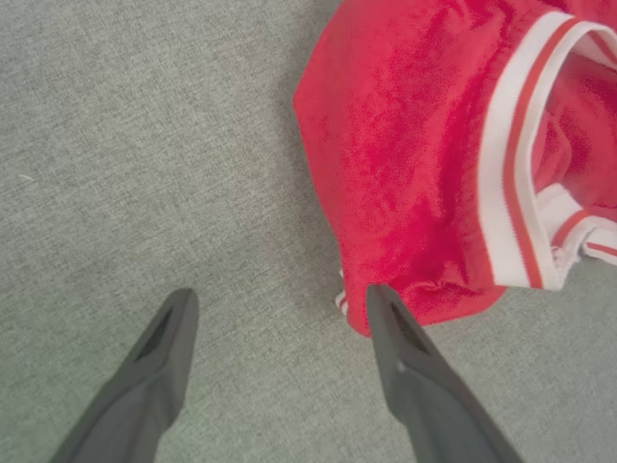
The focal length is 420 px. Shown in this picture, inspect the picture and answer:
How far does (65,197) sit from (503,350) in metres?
0.204

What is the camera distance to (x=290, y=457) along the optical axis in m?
0.170

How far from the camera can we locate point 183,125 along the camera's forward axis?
0.173 m

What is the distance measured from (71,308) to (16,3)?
11.9cm

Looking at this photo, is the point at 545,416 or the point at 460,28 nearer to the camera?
the point at 460,28

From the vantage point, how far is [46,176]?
0.155 m

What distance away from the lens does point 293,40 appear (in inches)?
7.40

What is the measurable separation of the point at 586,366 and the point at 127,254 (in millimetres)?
232

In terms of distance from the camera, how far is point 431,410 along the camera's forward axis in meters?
0.072

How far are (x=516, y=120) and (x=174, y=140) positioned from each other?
0.417ft

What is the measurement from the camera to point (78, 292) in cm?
15.6

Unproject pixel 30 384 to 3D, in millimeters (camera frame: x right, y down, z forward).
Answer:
(-100, 56, 147)

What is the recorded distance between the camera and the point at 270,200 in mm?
182

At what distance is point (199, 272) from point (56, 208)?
5.9 cm

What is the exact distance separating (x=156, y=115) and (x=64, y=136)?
3.6 cm

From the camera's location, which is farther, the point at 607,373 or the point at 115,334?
the point at 607,373

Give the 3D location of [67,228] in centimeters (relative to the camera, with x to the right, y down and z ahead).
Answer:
(-9.2, -0.1, 15.7)

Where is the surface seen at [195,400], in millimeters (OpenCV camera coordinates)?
(-44, 65, 162)

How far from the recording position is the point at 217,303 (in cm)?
16.9

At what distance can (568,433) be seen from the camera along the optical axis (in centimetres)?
21.7
